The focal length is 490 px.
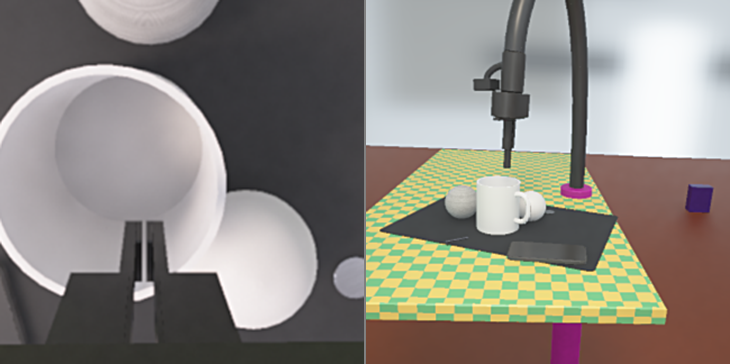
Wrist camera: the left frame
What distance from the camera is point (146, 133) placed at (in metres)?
0.273

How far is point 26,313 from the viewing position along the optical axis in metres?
0.299

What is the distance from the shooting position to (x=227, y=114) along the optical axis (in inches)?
10.86

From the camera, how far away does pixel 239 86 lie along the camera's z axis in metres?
0.273

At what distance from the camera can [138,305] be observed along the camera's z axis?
0.299 meters

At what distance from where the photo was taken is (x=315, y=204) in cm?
28.8

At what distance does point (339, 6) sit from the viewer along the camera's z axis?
0.867 feet
